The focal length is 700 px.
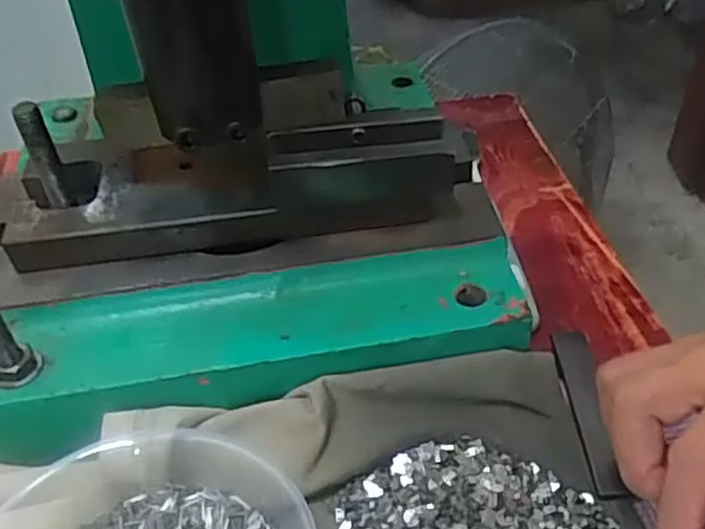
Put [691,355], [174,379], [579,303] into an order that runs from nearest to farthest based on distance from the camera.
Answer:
[691,355] < [174,379] < [579,303]

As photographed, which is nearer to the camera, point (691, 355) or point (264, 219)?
point (691, 355)

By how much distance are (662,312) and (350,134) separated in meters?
1.225

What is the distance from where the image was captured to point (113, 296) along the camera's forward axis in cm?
33.2

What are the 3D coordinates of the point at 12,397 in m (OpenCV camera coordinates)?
(-0.143, 0.057, 0.305)

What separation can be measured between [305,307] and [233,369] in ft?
0.147

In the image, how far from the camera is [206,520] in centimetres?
27.8

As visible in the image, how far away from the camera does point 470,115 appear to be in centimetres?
56.0

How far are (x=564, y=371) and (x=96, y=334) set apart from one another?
227mm

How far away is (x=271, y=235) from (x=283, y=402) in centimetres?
8.3

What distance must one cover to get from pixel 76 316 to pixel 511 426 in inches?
8.10

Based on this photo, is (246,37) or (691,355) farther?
(246,37)

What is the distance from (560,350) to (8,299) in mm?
271

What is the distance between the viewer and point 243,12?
0.316m

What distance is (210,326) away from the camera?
326mm

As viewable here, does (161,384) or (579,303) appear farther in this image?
(579,303)

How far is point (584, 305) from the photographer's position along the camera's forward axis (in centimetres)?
40.2

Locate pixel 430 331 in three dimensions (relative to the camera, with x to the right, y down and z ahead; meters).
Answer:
(0.036, 0.031, 0.318)

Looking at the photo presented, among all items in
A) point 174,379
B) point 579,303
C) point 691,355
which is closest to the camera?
point 691,355

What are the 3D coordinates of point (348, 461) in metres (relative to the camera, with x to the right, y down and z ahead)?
(-0.001, 0.087, 0.305)

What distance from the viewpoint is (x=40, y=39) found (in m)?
0.760

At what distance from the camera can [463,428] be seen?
31.6 cm

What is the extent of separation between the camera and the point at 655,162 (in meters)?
1.768
